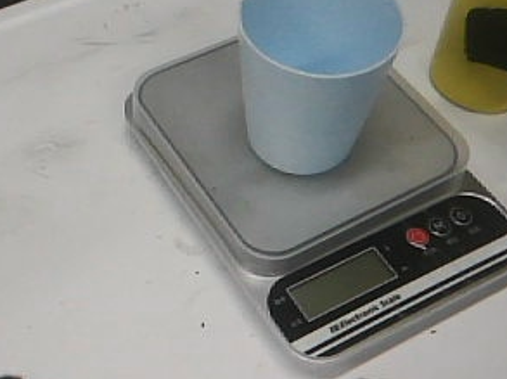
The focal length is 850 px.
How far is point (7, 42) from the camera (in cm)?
54.5
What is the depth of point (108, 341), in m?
0.42
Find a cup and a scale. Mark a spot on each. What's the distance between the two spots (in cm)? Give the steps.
Cup: pixel (322, 25), depth ≈ 41.9 cm
Scale: pixel (352, 256), depth ≈ 42.8 cm
Gap in the image plane ≈ 11.6 cm
Depth gap = 42.8 - 41.9 = 0.9 cm
Straight-line distance = √(gap in the image plane² + depth gap²) = √(11.6² + 0.9²) = 11.6 cm
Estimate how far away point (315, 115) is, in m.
0.39
